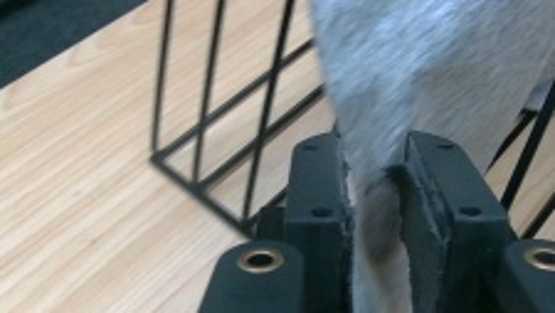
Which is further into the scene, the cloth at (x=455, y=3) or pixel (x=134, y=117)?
Probably pixel (x=134, y=117).

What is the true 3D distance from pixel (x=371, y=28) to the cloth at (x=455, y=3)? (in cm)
I'd say 2.0 centimeters.

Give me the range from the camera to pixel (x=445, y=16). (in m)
Maybe 0.122 meters.

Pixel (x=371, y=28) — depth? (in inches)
It's roughly 4.9 inches from the lens.

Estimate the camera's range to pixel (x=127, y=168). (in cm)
The depth is 26.6 centimeters.

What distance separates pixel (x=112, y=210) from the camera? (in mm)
Its depth is about 250 millimeters.

